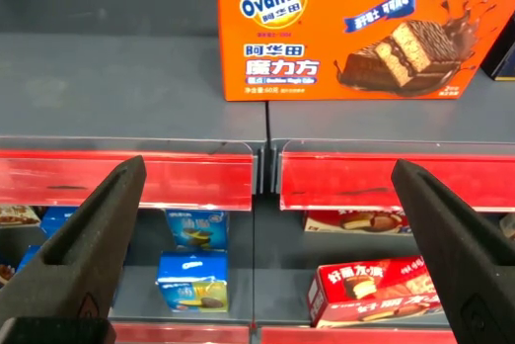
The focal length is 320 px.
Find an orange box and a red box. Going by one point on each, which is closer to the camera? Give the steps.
Orange box: pixel (316, 49), depth ≈ 20.7 cm
Red box: pixel (373, 291), depth ≈ 45.5 cm
Comparison: 20.7 < 45.5
Answer: orange box
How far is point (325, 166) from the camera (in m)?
0.21
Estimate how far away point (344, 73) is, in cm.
22.0
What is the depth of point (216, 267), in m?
0.45
